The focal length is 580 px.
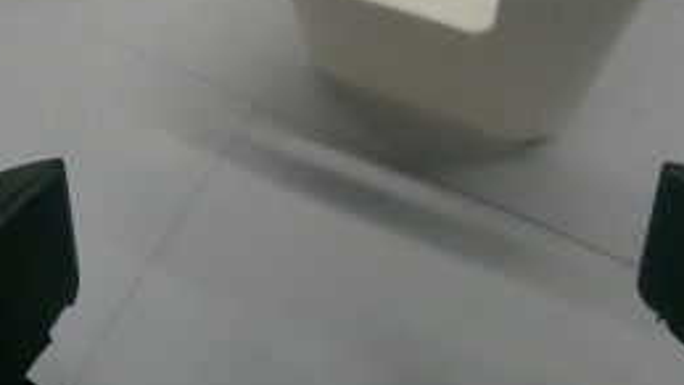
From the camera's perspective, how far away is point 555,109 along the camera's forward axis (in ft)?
0.511

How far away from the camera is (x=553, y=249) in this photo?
0.168 meters

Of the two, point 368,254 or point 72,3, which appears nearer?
point 368,254

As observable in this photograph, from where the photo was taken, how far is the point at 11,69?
208 millimetres

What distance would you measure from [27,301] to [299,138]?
0.121 meters

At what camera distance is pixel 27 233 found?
0.242ft

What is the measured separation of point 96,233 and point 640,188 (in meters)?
0.166

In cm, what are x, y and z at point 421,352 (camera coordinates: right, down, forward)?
(2.1, 4.2, 15.9)

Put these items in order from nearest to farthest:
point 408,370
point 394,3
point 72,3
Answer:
point 394,3 < point 408,370 < point 72,3

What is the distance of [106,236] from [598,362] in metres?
0.145

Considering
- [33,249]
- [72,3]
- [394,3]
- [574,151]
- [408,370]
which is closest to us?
[33,249]

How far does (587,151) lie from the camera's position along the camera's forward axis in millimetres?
179

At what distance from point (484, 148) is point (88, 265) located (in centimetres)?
12.8

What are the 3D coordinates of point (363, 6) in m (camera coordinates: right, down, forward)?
(0.005, -0.047, 0.141)

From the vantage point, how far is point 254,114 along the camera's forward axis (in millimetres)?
192

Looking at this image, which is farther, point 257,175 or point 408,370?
point 257,175

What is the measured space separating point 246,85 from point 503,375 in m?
0.120

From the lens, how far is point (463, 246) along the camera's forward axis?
6.68 inches

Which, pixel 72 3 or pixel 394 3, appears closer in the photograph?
pixel 394 3

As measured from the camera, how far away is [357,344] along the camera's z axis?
0.527 ft

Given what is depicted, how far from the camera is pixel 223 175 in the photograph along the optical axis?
0.604ft

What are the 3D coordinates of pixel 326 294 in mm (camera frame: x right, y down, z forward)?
(-5, 29, 167)

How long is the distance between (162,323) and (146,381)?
1.6 cm
